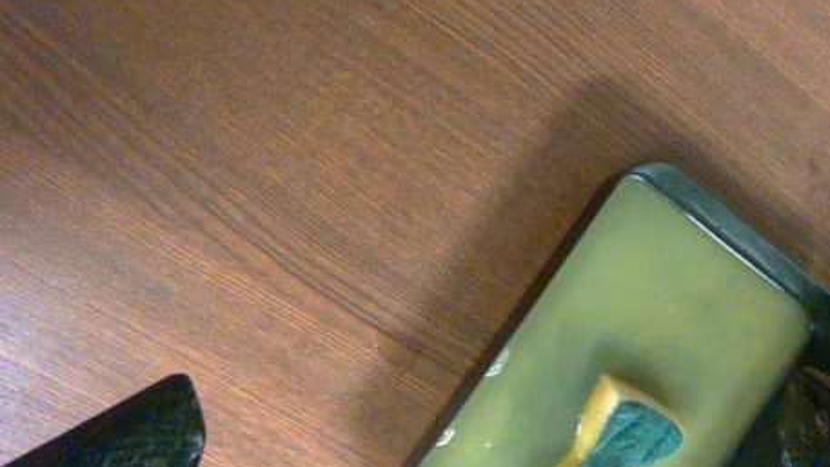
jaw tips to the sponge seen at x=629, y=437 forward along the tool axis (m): 0.168
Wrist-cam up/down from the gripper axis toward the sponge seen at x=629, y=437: down
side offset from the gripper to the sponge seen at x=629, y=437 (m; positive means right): +0.075
